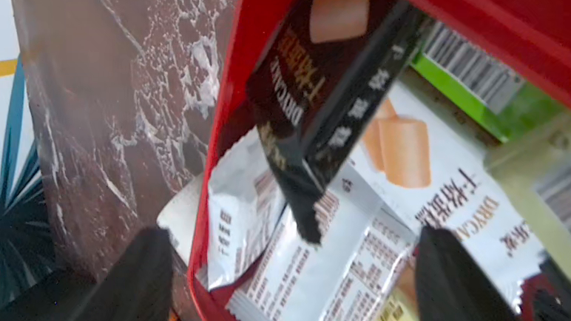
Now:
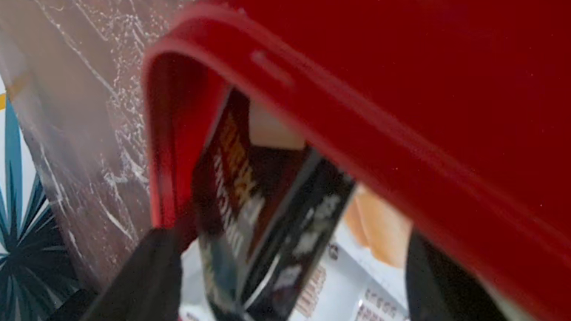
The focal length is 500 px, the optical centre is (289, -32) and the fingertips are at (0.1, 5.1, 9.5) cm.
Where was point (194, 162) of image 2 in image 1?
[251, 71]
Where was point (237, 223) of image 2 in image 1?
[297, 101]
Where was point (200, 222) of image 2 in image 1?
[259, 114]
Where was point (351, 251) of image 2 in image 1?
[366, 175]
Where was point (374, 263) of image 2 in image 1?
[387, 186]
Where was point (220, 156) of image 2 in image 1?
[278, 61]
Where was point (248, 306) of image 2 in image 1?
[308, 156]
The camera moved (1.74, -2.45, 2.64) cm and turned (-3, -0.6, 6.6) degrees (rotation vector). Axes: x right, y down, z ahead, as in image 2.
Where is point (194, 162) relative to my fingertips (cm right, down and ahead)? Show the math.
In image 1: (251, 71)
Lens distortion: small
With the camera's turn undone = (251, 71) rotated by (3, 0.6, -6.6) degrees = (267, 47)
Shift in y = 47 - 162 = -115 px
Pixels from centre = 47 - (-32) = 79 px
Depth = (focal length * move down - pixels from centre * move ahead) / shift = (500 * (-2.45) - 79 * 2.64) / (-115) = (-1225 - 208.56) / (-115) = -1433.56 / (-115) = 12.5 cm
Right of the camera: about -2.4 cm
Down from the camera: about 4.5 cm
Offset = (right, down, depth) - fingertips = (-2.4, 4.5, 12.5) - (0.1, 5.1, 9.5) = (-2.5, -0.6, 3.0) cm
Between the fingers? no
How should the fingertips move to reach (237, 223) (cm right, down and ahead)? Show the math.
In image 1: (297, 101)
Lens distortion: small
With the camera's turn undone = (297, 101) rotated by (3, 0.6, -6.6) degrees = (316, 71)
Shift in y = 71 - 223 = -152 px
Pixels from centre = 71 - (-32) = 103 px
Depth = (focal length * move down - pixels from centre * move ahead) / shift = (500 * (-2.45) - 103 * 2.64) / (-152) = (-1225 - 271.92) / (-152) = -1496.92 / (-152) = 9.8 cm
Right of the camera: about -1.0 cm
Down from the camera: about 4.7 cm
Offset = (right, down, depth) - fingertips = (-1.0, 4.7, 9.8) - (0.1, 5.1, 9.5) = (-1.1, -0.4, 0.3) cm
Between the fingers? yes
